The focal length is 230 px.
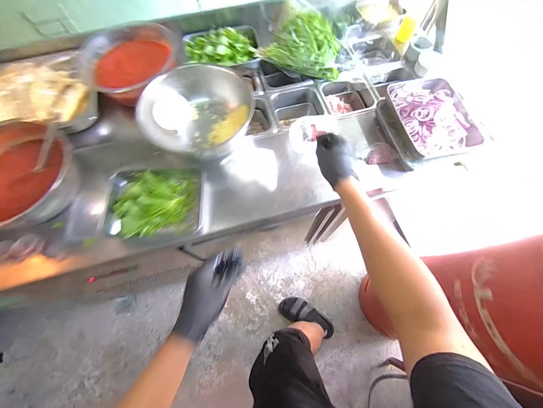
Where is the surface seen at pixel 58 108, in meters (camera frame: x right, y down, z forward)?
(-0.681, -0.304, 0.752)

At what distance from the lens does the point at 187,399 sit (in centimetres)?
113.0

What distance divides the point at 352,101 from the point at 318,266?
0.891m

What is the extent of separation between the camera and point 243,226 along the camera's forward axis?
2.219 ft

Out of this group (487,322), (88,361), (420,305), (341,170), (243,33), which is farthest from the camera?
(88,361)

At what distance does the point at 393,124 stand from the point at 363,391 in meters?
1.203

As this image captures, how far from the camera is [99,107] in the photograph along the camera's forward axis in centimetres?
75.2

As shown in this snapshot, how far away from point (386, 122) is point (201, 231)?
62.4cm

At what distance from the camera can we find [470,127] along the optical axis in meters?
0.633

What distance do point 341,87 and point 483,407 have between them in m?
0.821

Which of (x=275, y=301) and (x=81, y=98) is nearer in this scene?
(x=81, y=98)

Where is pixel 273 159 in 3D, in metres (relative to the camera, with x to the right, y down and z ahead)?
(0.007, -0.129, 0.690)

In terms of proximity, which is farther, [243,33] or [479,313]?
[243,33]

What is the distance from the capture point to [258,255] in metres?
1.375

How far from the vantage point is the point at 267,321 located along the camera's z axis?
126.6cm

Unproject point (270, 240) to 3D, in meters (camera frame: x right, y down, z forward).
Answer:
(-0.008, 0.219, 1.402)

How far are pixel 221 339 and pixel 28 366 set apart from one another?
946 millimetres

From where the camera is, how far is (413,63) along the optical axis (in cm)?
83.2

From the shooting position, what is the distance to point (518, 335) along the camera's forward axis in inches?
18.52

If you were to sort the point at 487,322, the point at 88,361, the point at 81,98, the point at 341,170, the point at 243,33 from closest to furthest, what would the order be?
the point at 341,170 → the point at 487,322 → the point at 81,98 → the point at 243,33 → the point at 88,361

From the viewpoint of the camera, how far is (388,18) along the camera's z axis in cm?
86.8

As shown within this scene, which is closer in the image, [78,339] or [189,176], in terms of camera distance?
[189,176]

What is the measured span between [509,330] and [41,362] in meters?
1.875
